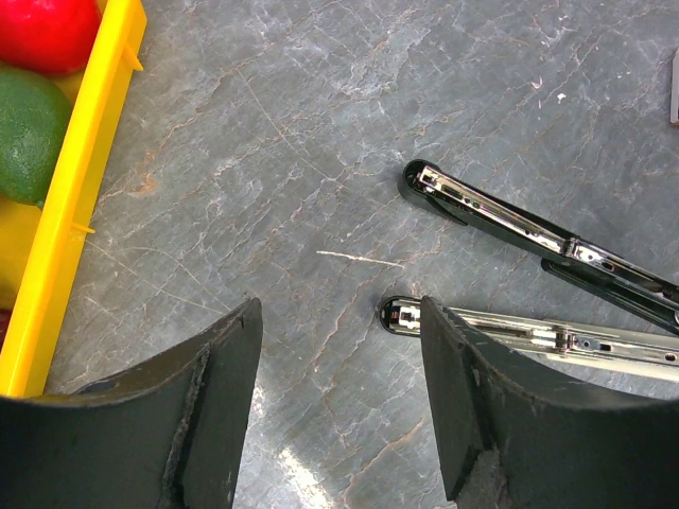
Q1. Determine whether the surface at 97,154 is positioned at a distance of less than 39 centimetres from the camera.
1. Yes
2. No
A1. 1.

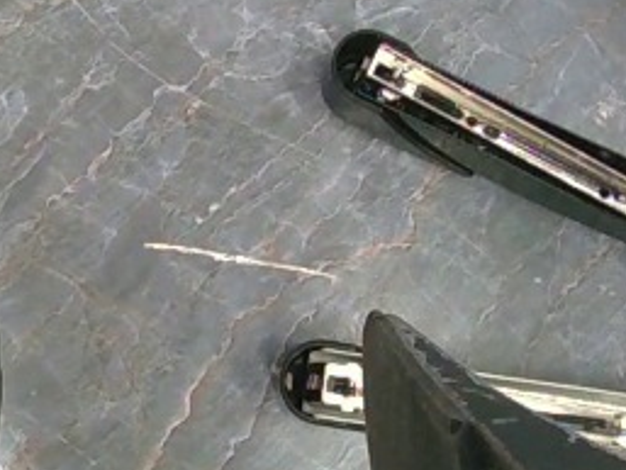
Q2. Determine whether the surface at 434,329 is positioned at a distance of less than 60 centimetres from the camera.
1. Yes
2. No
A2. 1.

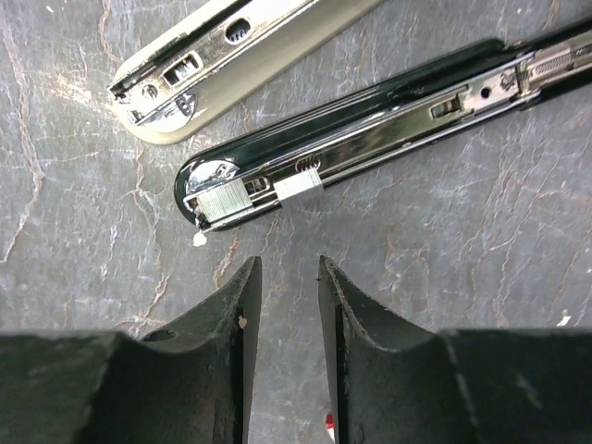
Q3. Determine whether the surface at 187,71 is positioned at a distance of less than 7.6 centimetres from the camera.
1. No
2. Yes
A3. 1.

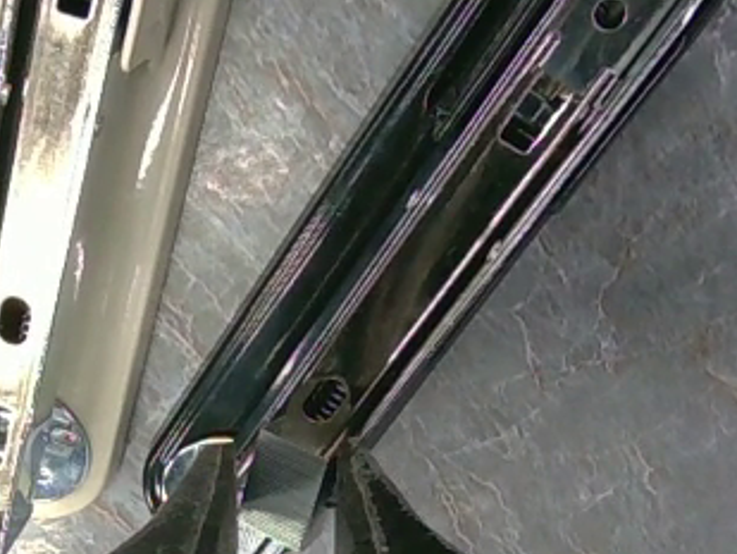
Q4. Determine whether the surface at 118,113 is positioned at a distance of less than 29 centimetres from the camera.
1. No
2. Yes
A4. 2.

